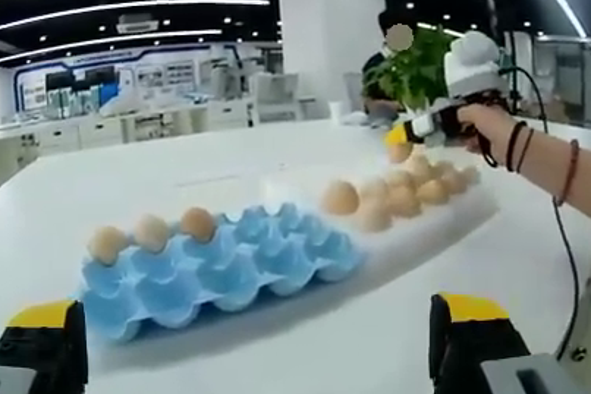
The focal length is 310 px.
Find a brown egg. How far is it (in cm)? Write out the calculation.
Position in the image: (198, 223)
Opposite edges: (185, 211), (212, 238)
Size in the image = sqrt((212 - 185)^2 + (238 - 211)^2) = 38 px
Real size ≈ 3.8 cm
Depth = focal length * real size / size in the image = 310 * 3.8 / 38 = 31.0 cm
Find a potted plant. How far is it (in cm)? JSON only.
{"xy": [409, 76], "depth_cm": 77.7}
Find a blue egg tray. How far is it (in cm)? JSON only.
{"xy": [276, 252], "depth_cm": 26.5}
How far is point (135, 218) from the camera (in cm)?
43.3
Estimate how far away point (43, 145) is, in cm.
235.2
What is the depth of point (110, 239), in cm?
26.5
